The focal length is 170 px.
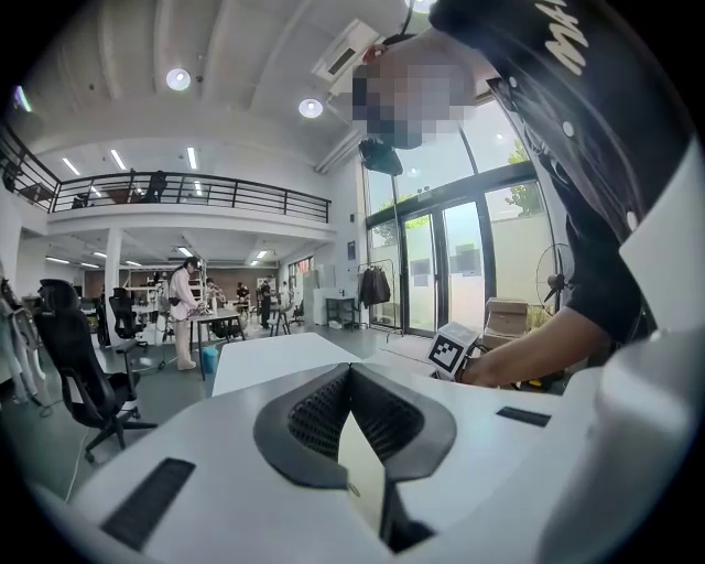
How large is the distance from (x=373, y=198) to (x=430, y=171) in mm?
1580

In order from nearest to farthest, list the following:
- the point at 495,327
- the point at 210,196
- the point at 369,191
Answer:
the point at 495,327
the point at 210,196
the point at 369,191

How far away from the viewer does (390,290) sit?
3.56 meters

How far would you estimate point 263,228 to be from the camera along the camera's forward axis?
354.5cm

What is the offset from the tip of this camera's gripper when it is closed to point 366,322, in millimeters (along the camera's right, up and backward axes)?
(425, -913, -3830)

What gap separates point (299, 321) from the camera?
5315 mm

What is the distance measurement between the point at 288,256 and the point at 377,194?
4.35 m

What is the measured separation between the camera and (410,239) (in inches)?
126.17

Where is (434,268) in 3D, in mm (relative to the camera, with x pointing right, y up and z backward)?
(1566, 257, -2817)

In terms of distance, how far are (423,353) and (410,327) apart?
102.2 centimetres

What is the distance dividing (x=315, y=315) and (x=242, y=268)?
388.0cm

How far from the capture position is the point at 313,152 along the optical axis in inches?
170.60

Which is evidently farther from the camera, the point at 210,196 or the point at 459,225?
the point at 210,196

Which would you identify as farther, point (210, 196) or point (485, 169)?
point (210, 196)

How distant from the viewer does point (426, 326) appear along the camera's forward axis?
296.1 cm

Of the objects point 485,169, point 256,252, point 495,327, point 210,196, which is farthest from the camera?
point 256,252

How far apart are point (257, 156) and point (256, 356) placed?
5.05 meters

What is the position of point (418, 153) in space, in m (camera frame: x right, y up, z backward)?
(1.521, 2.814, -2.940)

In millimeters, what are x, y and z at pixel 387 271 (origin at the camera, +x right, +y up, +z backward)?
(871, 243, -3663)

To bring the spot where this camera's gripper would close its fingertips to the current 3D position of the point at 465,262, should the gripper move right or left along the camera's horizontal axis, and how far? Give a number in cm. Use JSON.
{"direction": "right", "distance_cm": 193.9}

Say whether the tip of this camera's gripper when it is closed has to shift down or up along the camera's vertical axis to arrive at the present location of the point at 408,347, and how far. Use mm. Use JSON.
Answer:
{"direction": "down", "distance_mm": 1004}

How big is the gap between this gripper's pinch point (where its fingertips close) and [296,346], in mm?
905

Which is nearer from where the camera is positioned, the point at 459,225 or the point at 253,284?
the point at 459,225

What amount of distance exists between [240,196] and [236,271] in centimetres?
358.2

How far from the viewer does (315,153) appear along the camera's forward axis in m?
4.38

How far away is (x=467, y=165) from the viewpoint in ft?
7.24

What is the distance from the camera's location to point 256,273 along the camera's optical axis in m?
6.24
